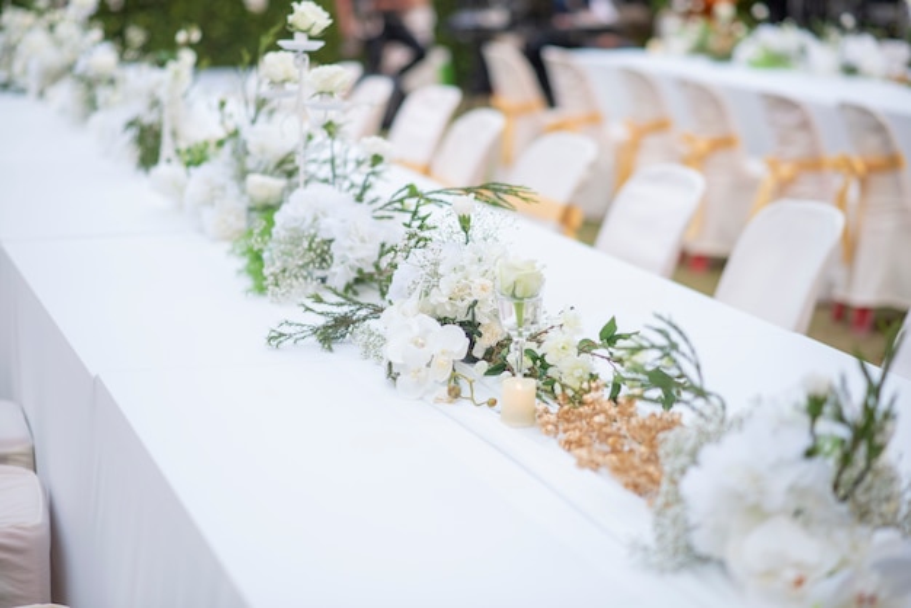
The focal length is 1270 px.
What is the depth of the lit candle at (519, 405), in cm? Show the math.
Endpoints: (517, 376), (517, 427)
True size: about 7.8 cm
Apparent size = 427 - 376 = 51 px
Depth = focal length * true size / apparent size = 1270 * 7.8 / 51 = 194.2 cm
